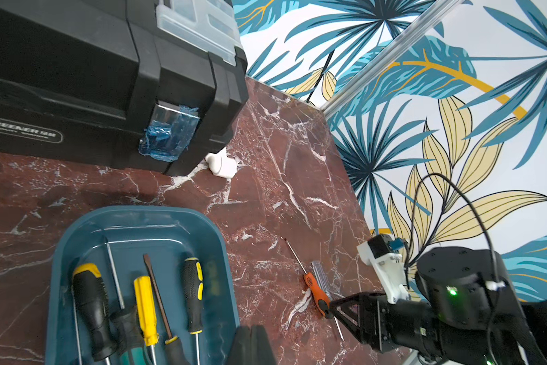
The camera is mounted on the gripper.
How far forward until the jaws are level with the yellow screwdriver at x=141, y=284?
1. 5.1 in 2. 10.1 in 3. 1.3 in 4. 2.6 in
1. 5.1 in
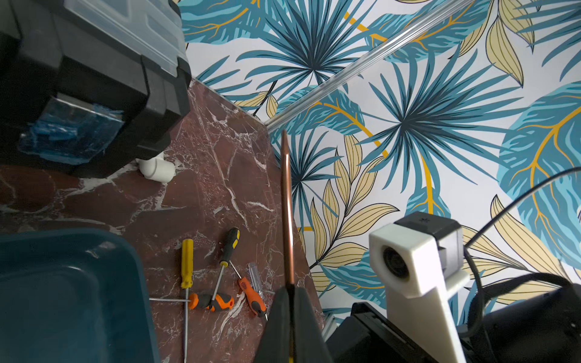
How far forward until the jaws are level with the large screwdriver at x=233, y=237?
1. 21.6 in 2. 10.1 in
2. 10.1 in
